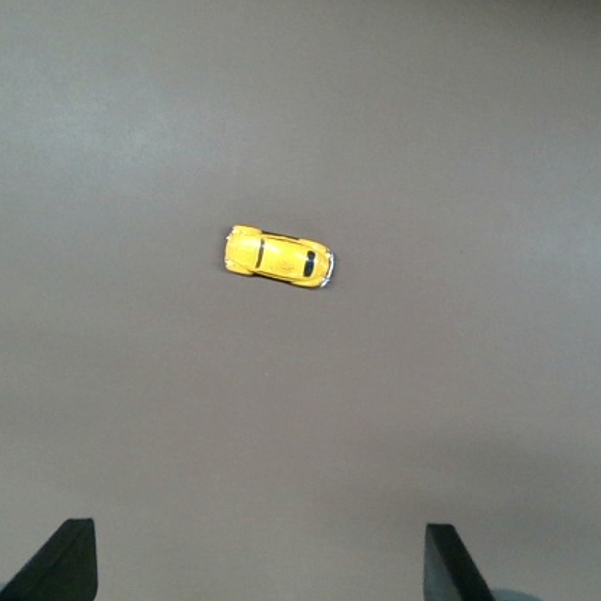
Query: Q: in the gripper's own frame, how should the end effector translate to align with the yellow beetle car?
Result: Left 3.1 cm, up 9.1 cm
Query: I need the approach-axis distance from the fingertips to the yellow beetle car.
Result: About 40.2 cm
